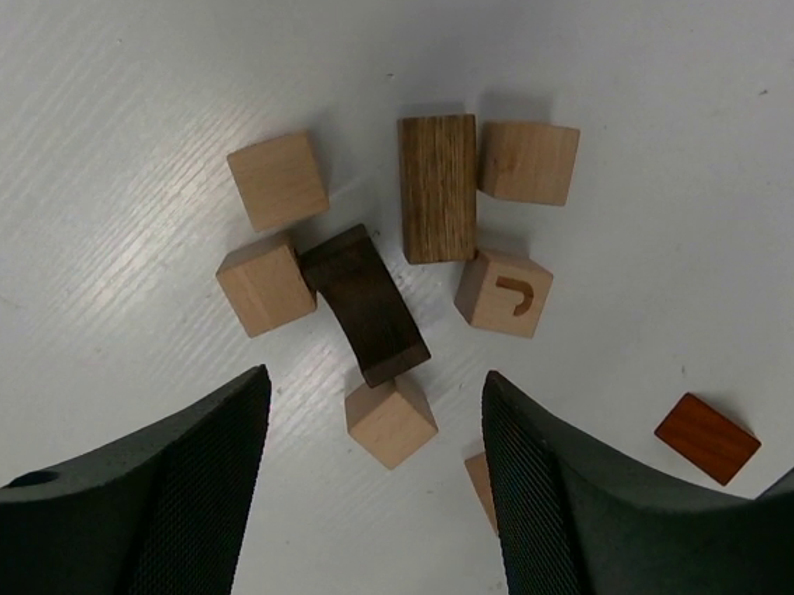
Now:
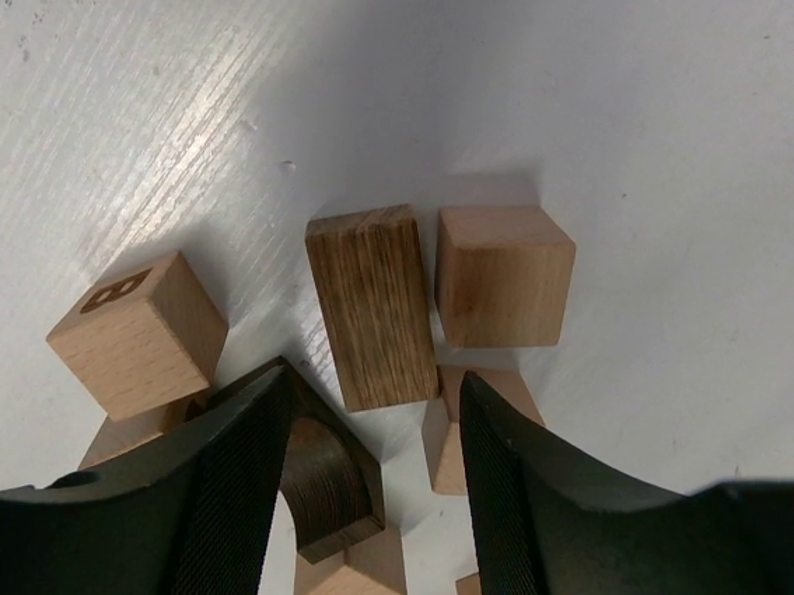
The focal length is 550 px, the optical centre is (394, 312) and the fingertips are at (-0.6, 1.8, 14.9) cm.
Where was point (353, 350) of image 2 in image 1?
[421, 209]
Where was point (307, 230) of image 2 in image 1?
[400, 118]
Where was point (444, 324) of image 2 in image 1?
[488, 189]
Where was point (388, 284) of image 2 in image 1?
[452, 160]
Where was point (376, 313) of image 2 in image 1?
[441, 182]
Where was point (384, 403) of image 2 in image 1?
[437, 258]
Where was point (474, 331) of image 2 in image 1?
[512, 186]
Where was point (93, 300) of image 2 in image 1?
[254, 144]
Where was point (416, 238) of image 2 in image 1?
[474, 129]
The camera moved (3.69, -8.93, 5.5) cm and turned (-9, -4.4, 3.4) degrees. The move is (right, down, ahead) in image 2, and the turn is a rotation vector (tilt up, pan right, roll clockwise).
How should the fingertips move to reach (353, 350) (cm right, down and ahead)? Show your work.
Match in image 1: (421, 209)
Lens distortion: small
With the camera's turn undone = (421, 209) rotated by (9, 4.4, -3.4) degrees = (457, 112)
Disparity in y = 112 - 350 = -238 px
Pixels from centre = 112 - 312 = -200 px
Depth = (focal length * move down - pixels from centre * move ahead) / disparity = (550 * (-8.93) - (-200) * 5.5) / (-238) = (-4911.5 - (-1100)) / (-238) = -3811.5 / (-238) = 16.0 cm
Right of the camera = (x - centre x) * depth / focal length = (353 - 394) * 16.0 / 550 = -1.2 cm
Down from the camera = (y - centre y) * depth / focal length = (350 - 312) * 16.0 / 550 = 1.1 cm
Offset = (right, down, depth) - fingertips = (-1.2, 1.1, 16.0) - (-0.6, 1.8, 14.9) = (-0.6, -0.7, 1.1) cm
Between the fingers? maybe
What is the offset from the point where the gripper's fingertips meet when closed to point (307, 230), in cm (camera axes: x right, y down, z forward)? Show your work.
Match in image 1: (400, 118)
Lens distortion: small
With the camera's turn undone = (400, 118) rotated by (9, 4.4, -3.4) degrees = (429, 12)
Disparity in y = 12 - 230 = -218 px
Pixels from centre = 12 - 312 = -300 px
Depth = (focal length * move down - pixels from centre * move ahead) / disparity = (550 * (-8.93) - (-300) * 5.5) / (-218) = (-4911.5 - (-1650)) / (-218) = -3261.5 / (-218) = 15.0 cm
Right of the camera = (x - centre x) * depth / focal length = (307 - 394) * 15.0 / 550 = -2.4 cm
Down from the camera = (y - centre y) * depth / focal length = (230 - 312) * 15.0 / 550 = -2.2 cm
Offset = (right, down, depth) - fingertips = (-2.4, -2.2, 15.0) - (-0.6, 1.8, 14.9) = (-1.8, -4.0, 0.1) cm
Between the fingers? no
